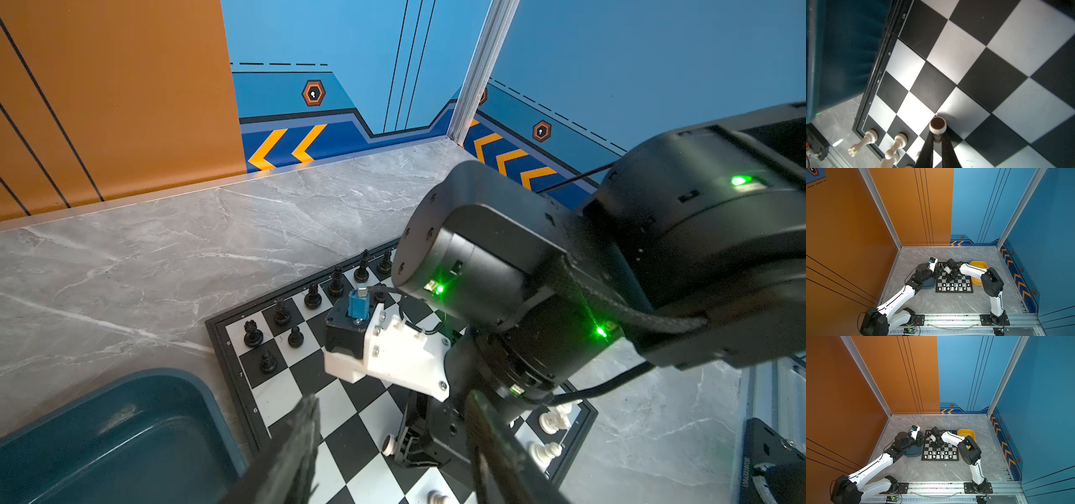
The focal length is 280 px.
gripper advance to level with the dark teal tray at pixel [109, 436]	7.6 centimetres
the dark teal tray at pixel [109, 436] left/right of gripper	left
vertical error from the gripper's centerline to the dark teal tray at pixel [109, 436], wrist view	down: 13.4 centimetres
